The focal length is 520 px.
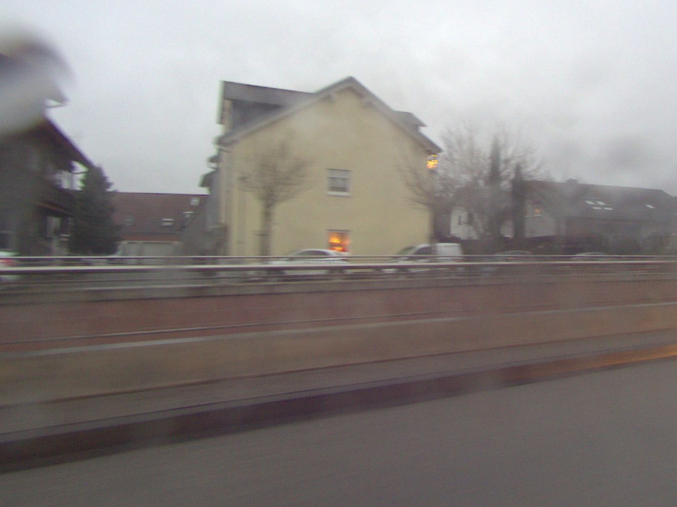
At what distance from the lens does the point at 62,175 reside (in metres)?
14.4

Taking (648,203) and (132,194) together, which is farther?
(132,194)

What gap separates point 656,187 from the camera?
51.6 meters

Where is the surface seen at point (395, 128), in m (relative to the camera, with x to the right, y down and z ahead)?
(2.96, -6.22, 26.37)

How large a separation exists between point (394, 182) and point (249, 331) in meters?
14.7

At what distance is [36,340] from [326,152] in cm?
1583

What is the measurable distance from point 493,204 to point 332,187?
11.1m

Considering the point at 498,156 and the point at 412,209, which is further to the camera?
the point at 498,156

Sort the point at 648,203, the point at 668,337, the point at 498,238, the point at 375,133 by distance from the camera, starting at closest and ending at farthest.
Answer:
the point at 668,337, the point at 375,133, the point at 498,238, the point at 648,203

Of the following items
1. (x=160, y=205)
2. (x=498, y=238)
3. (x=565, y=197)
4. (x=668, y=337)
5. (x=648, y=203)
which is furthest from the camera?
(x=160, y=205)

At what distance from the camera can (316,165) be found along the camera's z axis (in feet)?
81.9

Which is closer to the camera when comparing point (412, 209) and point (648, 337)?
point (648, 337)

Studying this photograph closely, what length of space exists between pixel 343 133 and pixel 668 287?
19158 mm

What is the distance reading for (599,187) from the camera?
49.0 m

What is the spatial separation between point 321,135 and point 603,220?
33.5m

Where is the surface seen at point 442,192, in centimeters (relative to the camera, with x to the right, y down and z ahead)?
(376, -213, 1825)

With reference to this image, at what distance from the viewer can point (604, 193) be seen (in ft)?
158

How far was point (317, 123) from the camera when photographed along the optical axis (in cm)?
2496

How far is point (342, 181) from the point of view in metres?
25.6

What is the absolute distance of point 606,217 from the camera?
144ft

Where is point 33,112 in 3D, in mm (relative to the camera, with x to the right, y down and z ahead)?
(-12085, -5491, 22431)

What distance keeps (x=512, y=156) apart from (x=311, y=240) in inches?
651

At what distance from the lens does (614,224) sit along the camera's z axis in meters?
46.6
